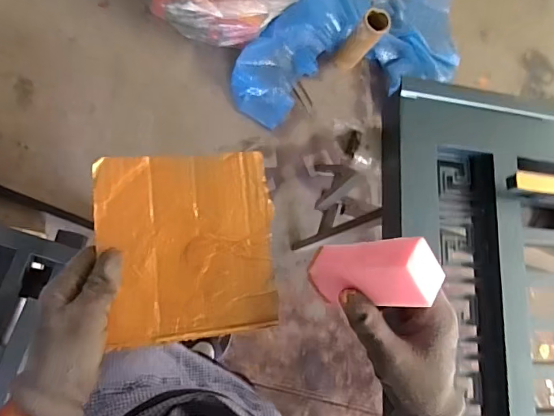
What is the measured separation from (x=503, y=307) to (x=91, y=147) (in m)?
1.268

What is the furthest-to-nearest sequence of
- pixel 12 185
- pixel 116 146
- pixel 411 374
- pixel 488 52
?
pixel 488 52 → pixel 116 146 → pixel 12 185 → pixel 411 374

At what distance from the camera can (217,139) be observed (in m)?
1.499

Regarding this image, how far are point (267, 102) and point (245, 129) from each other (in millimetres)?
135

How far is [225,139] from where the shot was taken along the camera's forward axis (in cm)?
149.7

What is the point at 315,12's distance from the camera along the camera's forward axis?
1617 mm

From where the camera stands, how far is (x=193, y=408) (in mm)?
444

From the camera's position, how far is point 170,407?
0.434 m

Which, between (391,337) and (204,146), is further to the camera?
(204,146)

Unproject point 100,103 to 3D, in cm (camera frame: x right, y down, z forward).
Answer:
(-59.4, -35.4, 148.0)

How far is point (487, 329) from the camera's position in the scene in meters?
0.783

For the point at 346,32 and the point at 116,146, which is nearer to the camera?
the point at 116,146

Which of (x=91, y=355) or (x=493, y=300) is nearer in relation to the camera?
(x=91, y=355)

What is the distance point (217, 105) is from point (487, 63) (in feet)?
4.416

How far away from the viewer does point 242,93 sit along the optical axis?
151.6 cm

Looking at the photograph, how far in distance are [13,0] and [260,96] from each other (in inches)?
34.54

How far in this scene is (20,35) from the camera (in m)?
1.443

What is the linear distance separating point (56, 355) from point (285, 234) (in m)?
1.210

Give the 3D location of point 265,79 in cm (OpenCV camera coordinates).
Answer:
(-3.9, -45.2, 154.3)

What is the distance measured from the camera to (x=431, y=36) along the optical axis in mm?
1808

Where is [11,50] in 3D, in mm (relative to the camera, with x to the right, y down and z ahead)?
(-859, -512, 1422)

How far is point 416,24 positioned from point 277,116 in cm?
76.5

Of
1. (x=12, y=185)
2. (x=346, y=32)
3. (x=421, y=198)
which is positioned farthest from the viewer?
(x=346, y=32)
